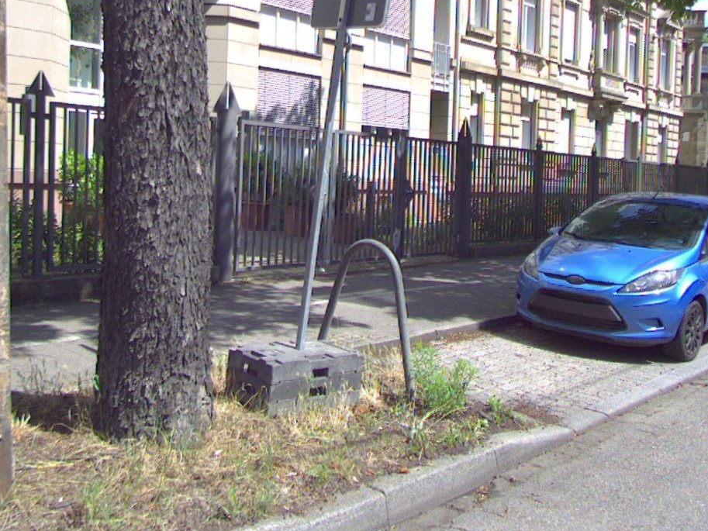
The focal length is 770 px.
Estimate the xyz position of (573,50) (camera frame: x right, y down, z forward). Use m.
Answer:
(8.14, -7.75, 29.23)

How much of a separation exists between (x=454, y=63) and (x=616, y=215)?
1547 cm

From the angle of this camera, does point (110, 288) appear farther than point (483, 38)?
No

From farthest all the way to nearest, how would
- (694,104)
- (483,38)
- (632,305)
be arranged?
(694,104), (483,38), (632,305)

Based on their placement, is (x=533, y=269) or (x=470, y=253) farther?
(x=470, y=253)

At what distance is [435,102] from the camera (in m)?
23.5

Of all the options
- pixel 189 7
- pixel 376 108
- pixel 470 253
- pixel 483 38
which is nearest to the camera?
pixel 189 7

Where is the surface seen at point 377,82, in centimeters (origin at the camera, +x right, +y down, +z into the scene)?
(61, -472, 2052)

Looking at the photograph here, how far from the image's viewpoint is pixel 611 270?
289 inches

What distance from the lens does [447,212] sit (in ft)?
43.5

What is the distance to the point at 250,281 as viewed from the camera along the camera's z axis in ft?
31.0

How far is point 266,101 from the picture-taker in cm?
1756

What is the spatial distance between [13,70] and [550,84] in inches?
1047

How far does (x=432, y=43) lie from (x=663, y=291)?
641 inches

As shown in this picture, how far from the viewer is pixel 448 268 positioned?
11.8m

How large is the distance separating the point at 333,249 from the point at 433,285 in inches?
133

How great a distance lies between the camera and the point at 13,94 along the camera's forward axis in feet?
9.47

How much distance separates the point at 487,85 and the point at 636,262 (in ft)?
59.8

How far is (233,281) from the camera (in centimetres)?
939

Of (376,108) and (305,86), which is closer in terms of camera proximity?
(305,86)

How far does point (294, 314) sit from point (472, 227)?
24.0 ft

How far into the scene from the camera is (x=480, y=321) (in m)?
8.04

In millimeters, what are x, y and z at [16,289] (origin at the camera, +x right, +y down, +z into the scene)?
(-1347, 95, 2974)
